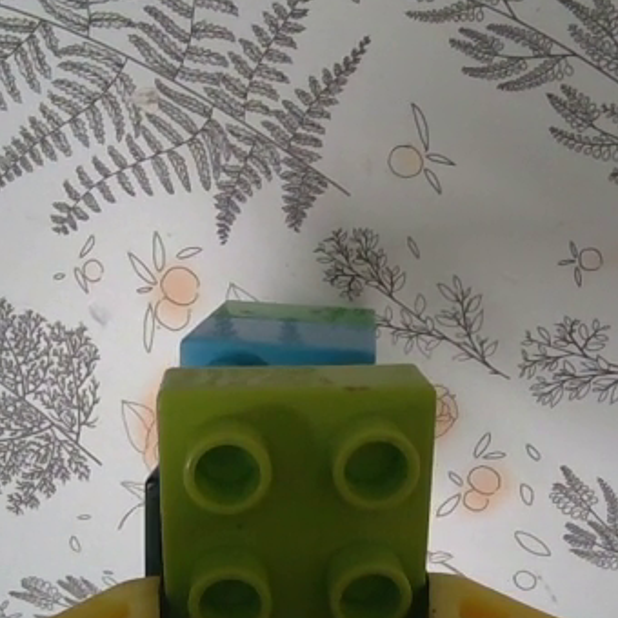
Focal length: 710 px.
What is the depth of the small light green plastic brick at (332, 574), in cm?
8.7
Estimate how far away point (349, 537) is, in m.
0.086
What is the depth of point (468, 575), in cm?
20.0
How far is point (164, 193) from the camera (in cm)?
18.6
